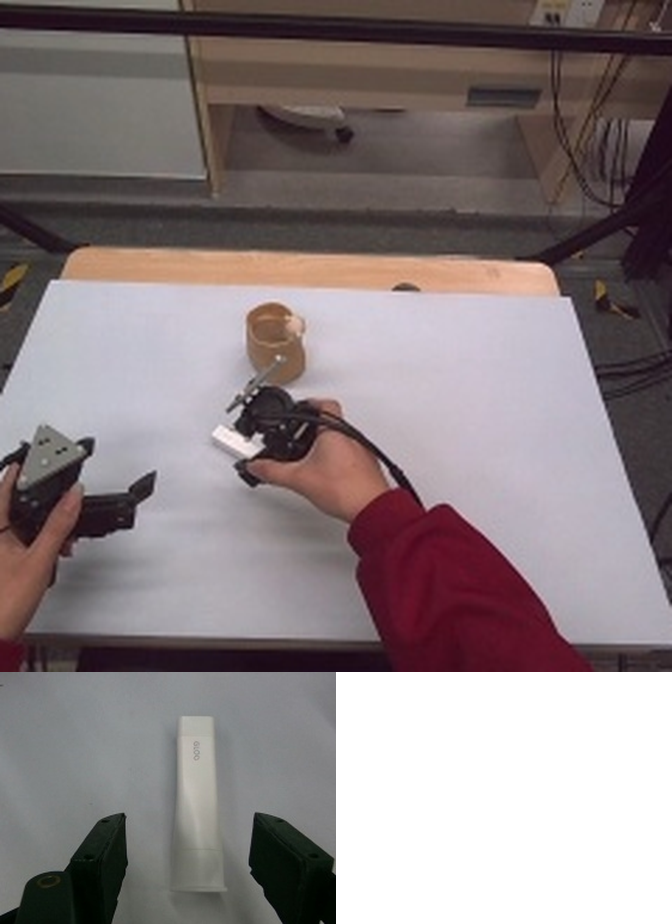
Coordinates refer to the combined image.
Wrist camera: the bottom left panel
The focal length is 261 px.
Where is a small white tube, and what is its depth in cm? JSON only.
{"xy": [198, 805], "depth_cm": 12.2}
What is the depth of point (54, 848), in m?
0.14
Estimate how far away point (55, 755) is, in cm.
15.1
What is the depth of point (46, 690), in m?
0.16
